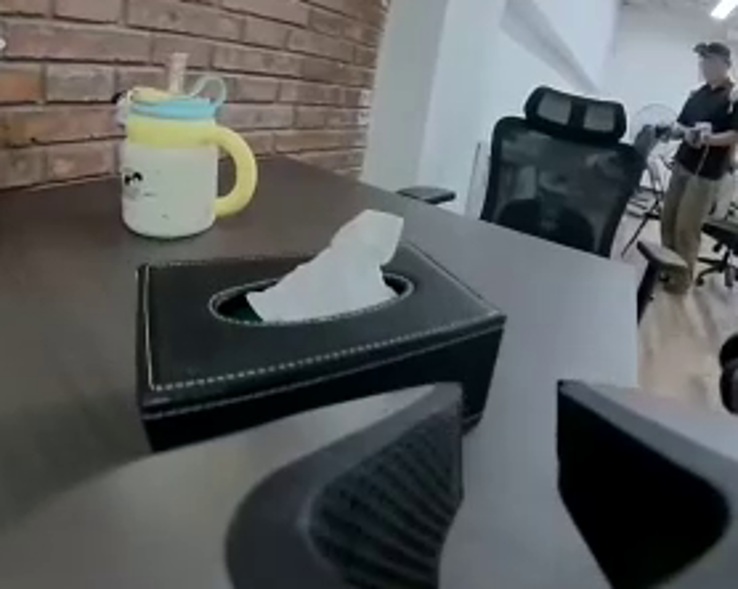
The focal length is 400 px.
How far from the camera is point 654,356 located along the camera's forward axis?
1566 mm

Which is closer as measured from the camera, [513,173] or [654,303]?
[513,173]

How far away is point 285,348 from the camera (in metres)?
0.210

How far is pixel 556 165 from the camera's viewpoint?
44.80 inches

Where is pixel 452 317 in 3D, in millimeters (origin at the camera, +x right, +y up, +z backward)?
(50, -15, -248)

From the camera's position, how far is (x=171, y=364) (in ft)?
0.620

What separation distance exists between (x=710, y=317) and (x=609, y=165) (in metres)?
1.648

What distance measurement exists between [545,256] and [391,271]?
0.406 meters

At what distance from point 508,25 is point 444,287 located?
6.801 feet

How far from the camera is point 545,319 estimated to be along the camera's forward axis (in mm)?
432

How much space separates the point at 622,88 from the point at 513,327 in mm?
5142

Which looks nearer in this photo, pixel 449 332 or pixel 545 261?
pixel 449 332

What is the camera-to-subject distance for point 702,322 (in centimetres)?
183.2

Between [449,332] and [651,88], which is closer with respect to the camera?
[449,332]

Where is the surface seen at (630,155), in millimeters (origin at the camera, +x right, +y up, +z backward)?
(810, 423, -1020)

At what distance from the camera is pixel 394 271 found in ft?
0.954

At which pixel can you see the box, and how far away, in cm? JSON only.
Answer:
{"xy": [319, 343], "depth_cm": 21.7}

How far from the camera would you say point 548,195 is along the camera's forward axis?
1.151m
